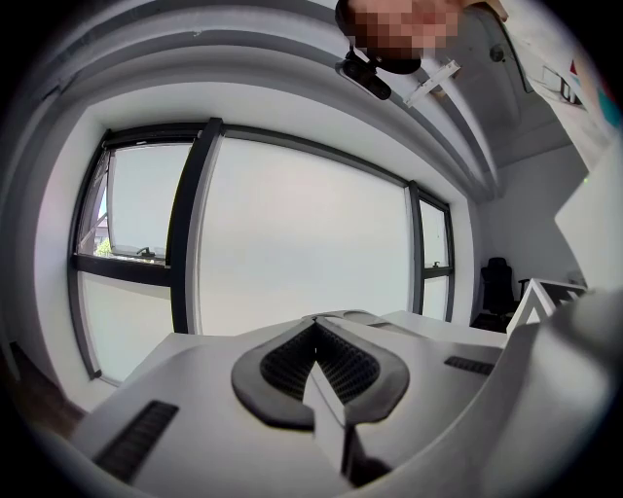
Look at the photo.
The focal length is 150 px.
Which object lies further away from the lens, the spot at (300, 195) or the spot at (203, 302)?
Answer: The spot at (300, 195).
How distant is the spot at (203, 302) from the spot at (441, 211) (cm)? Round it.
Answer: Just about 246 cm.
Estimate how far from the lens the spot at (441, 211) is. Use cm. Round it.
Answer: 149 cm from the camera.
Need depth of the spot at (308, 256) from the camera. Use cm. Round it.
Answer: It's roughly 85 cm from the lens.
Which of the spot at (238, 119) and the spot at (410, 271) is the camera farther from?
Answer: The spot at (410, 271) is the more distant one.
